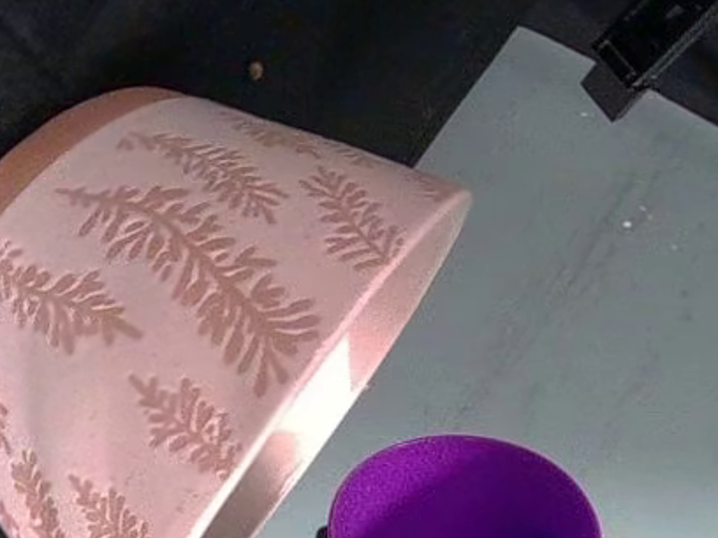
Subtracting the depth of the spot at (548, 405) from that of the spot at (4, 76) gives -616 millimeters.
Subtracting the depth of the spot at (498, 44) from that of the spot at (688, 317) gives 260 millimeters.
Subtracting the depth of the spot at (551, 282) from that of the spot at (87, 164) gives -638 millimeters.
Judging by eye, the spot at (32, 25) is 127 millimeters from the camera.
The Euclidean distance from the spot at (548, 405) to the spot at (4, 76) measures 698 millimeters.
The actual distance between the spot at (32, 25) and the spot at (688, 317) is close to 772 millimeters.
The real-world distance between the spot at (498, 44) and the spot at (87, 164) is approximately 419 millimeters.
